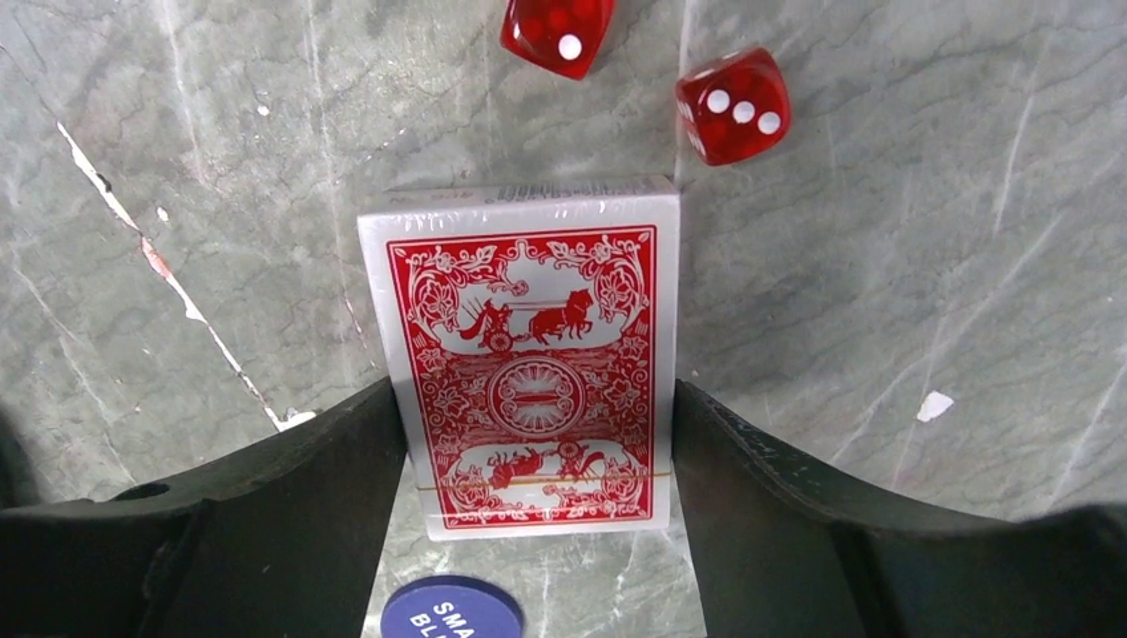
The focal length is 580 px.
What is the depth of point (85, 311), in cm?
14.2
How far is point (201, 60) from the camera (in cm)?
11.7
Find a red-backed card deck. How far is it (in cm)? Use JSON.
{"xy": [522, 273], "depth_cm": 11.8}
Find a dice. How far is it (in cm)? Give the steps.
Location: (734, 103)
Opposite edges: (716, 60), (754, 154)
Size in the image = sqrt((754 - 716)^2 + (154 - 60)^2) = 101 px
Actual size ≈ 1.9 cm
Distance = focal length * actual size / size in the image = 580 * 1.9 / 101 = 10.9 cm
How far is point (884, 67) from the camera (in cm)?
11.9
